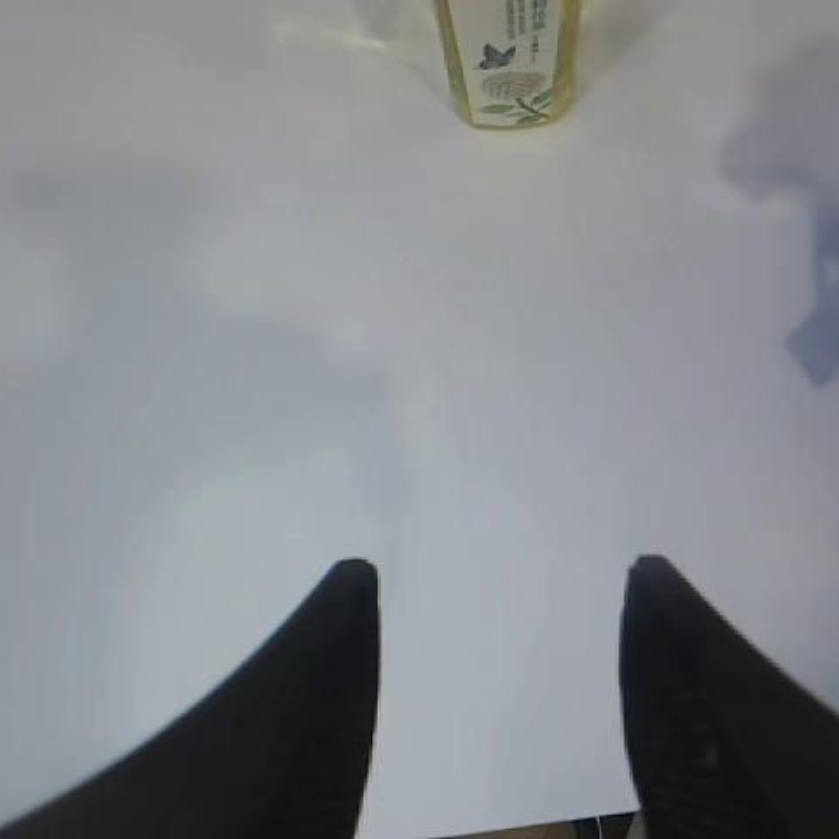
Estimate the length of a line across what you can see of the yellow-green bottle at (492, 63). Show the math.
True span ≈ 5.5 cm
Edges: (448, 63), (572, 63)
Span in the image = 572 - 448 = 124 px
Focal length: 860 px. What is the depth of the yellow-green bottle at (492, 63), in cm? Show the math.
Depth = focal length * true span / span in the image = 860 * 5.5 / 124 = 38.1 cm
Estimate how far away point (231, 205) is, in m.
0.433
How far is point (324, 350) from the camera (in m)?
0.419
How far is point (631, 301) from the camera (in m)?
0.415
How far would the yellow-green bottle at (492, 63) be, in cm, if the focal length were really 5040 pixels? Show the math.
Depth = focal length * true span / span in the image = 5040 * 5.5 / 124 = 223.5 cm
